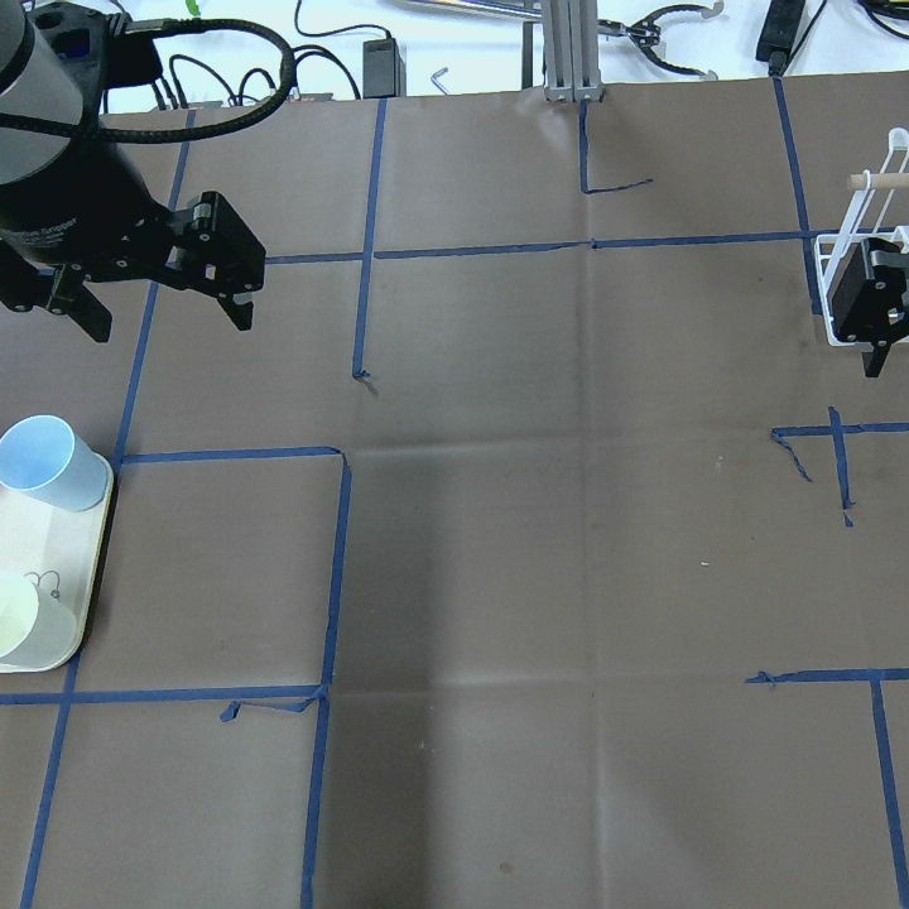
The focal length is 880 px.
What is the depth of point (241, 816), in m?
0.757
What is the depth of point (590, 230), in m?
0.991
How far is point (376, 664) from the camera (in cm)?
80.1
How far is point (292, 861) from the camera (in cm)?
74.1
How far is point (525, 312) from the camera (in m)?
0.951
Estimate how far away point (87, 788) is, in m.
0.771
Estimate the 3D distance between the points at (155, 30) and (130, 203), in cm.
9.2
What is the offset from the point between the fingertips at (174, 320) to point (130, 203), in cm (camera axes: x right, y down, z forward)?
3.0, -4.1, -11.8
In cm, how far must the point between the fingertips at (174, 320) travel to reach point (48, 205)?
15.7
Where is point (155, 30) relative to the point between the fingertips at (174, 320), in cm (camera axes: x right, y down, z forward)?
4.0, -13.2, -11.1
